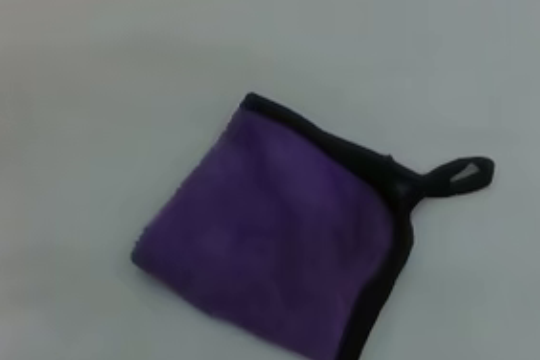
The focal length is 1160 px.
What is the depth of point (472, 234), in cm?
56.7
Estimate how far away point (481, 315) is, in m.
0.543
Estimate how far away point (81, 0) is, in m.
0.638
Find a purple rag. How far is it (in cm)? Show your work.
Pixel: (282, 238)
Opposite edges: (216, 142), (397, 274)
Apparent size = sqrt((397 - 216)^2 + (274 - 142)^2) = 224 px
Physical size: about 11.3 cm
Depth = focal length * physical size / apparent size = 1160 * 11.3 / 224 = 58.5 cm
